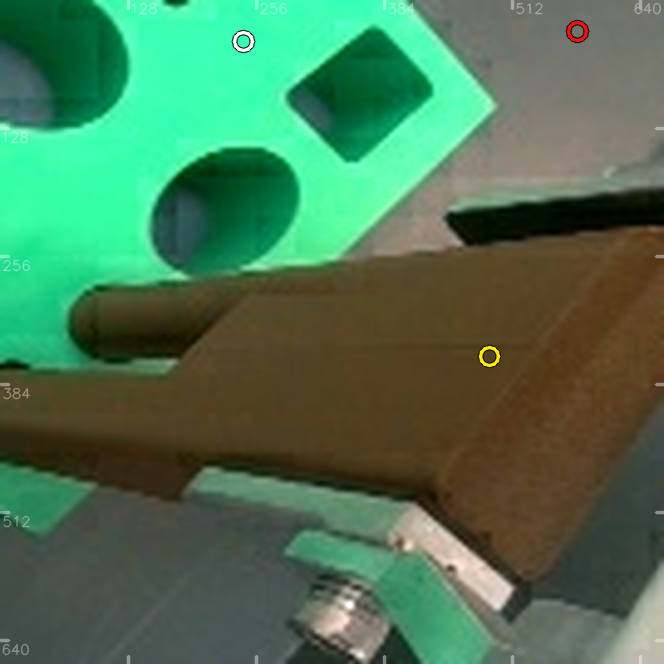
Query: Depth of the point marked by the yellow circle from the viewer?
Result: 0.125 m
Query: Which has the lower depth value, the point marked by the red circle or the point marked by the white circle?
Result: The point marked by the white circle
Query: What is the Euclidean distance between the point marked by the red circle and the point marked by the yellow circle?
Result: 0.377 m
